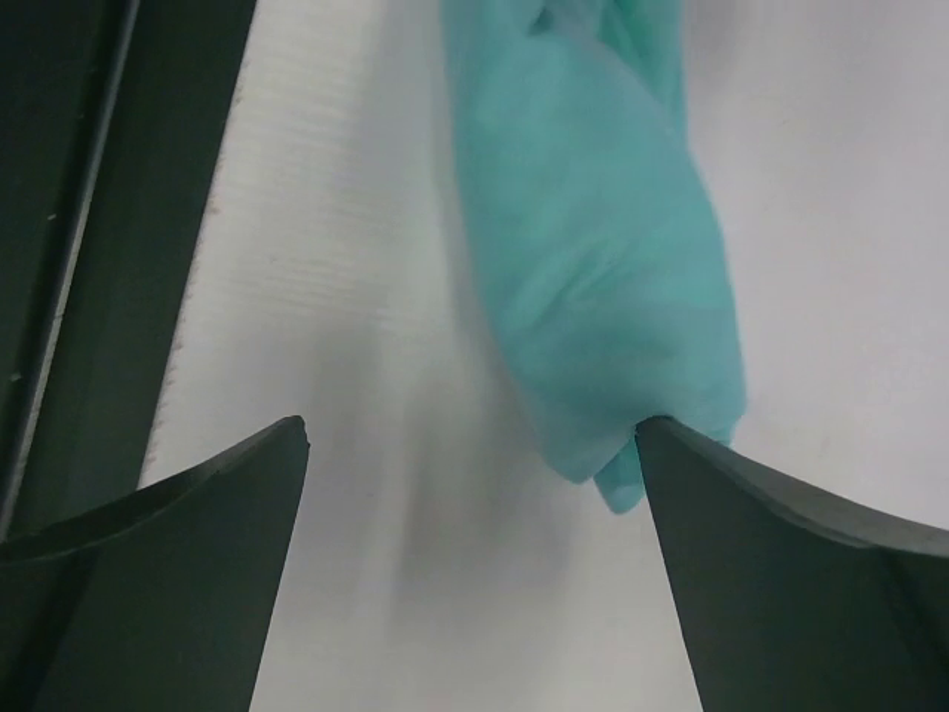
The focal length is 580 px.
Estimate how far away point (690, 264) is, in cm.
16.5
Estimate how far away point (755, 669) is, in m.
0.090
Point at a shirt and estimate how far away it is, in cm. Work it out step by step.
Location: (593, 282)
Edges: (473, 267), (717, 224)
Size in pixels = √((717 - 473)² + (267 - 224)²) = 248 px
Actual size ≈ 7.2 cm
Depth = focal length · actual size / size in pixels = 580 · 7.2 / 248 = 16.8 cm
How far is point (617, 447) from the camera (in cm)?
16.6
